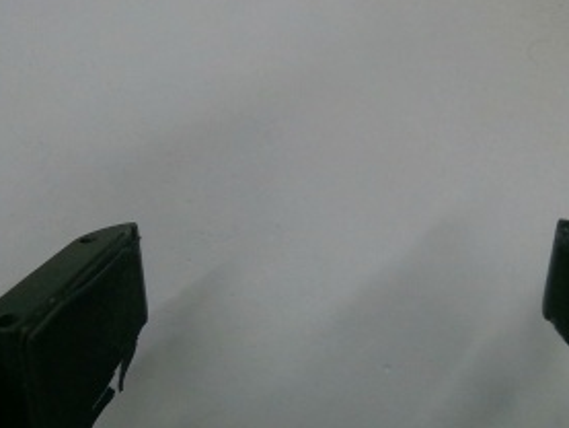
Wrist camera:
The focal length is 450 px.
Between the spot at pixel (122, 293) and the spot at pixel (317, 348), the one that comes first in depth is the spot at pixel (122, 293).
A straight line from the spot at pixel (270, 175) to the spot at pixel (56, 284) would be 7.9 cm long.
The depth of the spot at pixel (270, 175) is 13.7 cm.
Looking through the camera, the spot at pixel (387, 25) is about 17.2 cm away.
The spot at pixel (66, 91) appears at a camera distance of 15.3 cm.
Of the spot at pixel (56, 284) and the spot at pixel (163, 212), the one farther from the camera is the spot at pixel (163, 212).
